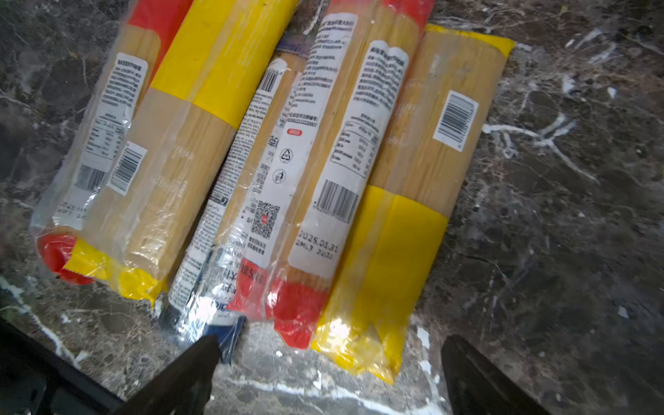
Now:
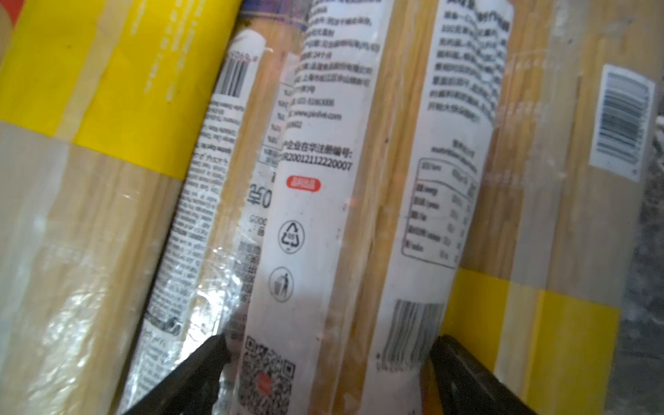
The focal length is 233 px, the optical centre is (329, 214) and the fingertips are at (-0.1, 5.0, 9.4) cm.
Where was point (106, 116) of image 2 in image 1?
[208, 92]
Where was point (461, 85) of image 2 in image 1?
[369, 89]
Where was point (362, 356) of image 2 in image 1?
[308, 201]
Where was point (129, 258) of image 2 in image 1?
[208, 162]
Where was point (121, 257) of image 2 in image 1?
[205, 160]
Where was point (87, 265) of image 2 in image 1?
[190, 159]
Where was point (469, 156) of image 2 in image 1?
[371, 122]
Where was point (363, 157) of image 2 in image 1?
[322, 120]
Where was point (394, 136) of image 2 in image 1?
[337, 111]
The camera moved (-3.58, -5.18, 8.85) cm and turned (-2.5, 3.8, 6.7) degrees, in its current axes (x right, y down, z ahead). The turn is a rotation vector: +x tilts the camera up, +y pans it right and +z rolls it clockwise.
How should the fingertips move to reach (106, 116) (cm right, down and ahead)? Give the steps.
Match in image 1: (208, 92)
Lens distortion: small
Corrected for the turn = (208, 92) rotated by (2.5, -3.8, -6.7) degrees = (169, 90)
Shift in x = 169 - 106 = 63 px
Pixels from centre = 169 - 329 = -160 px
Depth = (focal length · move right - pixels from centre · move ahead) / shift = (233 · (-3.58) - (-160) · 8.85) / 63 = (-834.14 - (-1416)) / 63 = 581.86 / 63 = 9.2 cm
Right of the camera ≈ -8.8 cm
Down from the camera ≈ -3.7 cm
Offset = (right, down, depth) - fingertips = (-8.8, -3.7, 9.2) - (-0.1, 5.0, 9.4) = (-8.7, -8.7, -0.2) cm
Between the fingers? no
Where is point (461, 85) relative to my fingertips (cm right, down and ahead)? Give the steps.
Match in image 1: (369, 89)
Lens distortion: small
Corrected for the turn = (369, 89) rotated by (2.5, -3.8, -6.7) degrees = (338, 74)
Shift in x = 338 - 461 = -123 px
Pixels from centre = 338 - 329 = 9 px
Depth = (focal length · move right - pixels from centre · move ahead) / shift = (233 · (-3.58) - 9 · 8.85) / (-123) = (-834.14 - 79.65) / (-123) = -913.79 / (-123) = 7.4 cm
Right of the camera ≈ 4.2 cm
Down from the camera ≈ -3.8 cm
Offset = (right, down, depth) - fingertips = (4.2, -3.8, 7.4) - (-0.1, 5.0, 9.4) = (4.3, -8.8, -2.0) cm
Between the fingers? no
